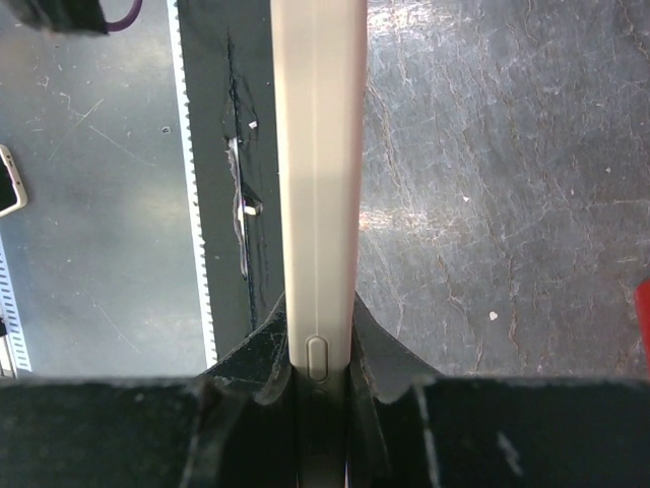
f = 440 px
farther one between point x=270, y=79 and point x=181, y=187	point x=181, y=187
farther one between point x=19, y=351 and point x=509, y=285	point x=19, y=351
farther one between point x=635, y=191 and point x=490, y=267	point x=490, y=267
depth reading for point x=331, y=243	70 millimeters
